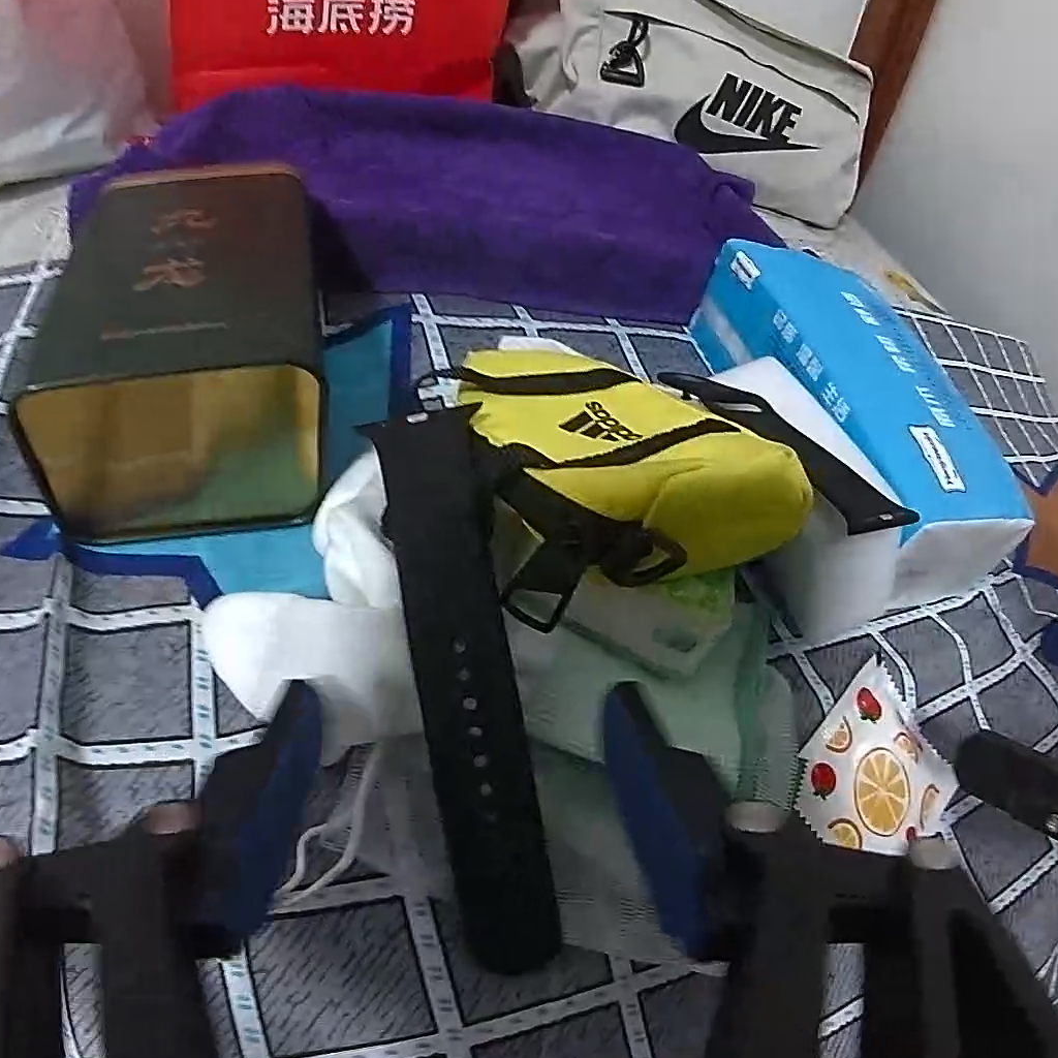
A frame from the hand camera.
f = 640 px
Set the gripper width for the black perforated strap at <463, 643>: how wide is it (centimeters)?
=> It measures about 2.1 centimeters.
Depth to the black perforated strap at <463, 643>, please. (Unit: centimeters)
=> I'd say 13.2 centimeters.
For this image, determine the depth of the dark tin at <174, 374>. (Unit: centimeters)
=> Its depth is about 12.8 centimeters.
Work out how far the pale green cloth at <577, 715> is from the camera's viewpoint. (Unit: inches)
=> I'd estimate 5.5 inches.
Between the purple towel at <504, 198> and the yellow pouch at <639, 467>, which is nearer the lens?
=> Should be the yellow pouch.
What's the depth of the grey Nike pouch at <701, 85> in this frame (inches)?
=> 14.2 inches from the camera.
